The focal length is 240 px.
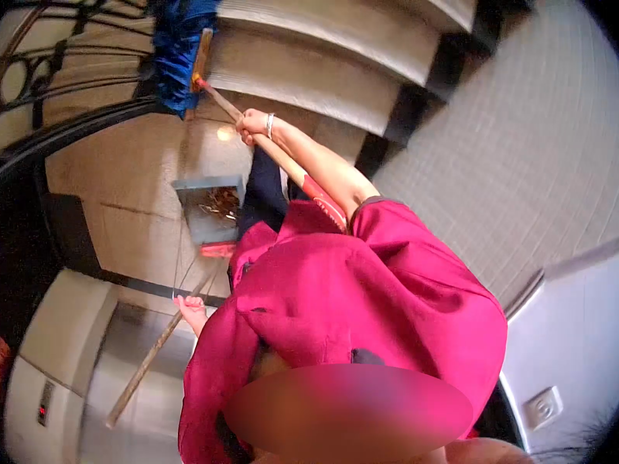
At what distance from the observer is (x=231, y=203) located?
3.526 ft

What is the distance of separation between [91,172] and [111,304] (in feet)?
3.725

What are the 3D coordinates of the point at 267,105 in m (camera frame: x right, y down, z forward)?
(-0.196, -0.615, 1.016)

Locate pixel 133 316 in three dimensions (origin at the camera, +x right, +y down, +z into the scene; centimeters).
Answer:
(-142.0, 69.2, 143.9)

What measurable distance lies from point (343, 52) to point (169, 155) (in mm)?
990

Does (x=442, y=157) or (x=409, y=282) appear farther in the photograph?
(x=442, y=157)

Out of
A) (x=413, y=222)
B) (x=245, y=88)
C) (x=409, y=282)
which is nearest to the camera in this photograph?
(x=409, y=282)

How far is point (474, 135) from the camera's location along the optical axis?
2.099 ft

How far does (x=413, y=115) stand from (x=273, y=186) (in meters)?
0.738

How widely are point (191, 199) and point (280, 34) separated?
2.889 ft

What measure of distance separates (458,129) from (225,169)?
111.0cm

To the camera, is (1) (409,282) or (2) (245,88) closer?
(1) (409,282)

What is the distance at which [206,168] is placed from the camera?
3.753ft

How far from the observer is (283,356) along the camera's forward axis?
178 mm

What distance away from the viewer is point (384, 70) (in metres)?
0.801

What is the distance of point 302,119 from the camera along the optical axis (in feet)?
3.464

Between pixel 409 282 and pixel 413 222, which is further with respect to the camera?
pixel 413 222

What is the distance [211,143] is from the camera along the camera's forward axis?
1077 mm

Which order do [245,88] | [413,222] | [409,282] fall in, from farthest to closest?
[245,88] → [413,222] → [409,282]

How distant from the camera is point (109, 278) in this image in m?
1.503

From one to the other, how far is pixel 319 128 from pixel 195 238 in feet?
2.941

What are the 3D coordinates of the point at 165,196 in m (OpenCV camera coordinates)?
(-0.825, -0.204, 1.170)

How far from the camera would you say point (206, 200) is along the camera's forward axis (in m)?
1.063
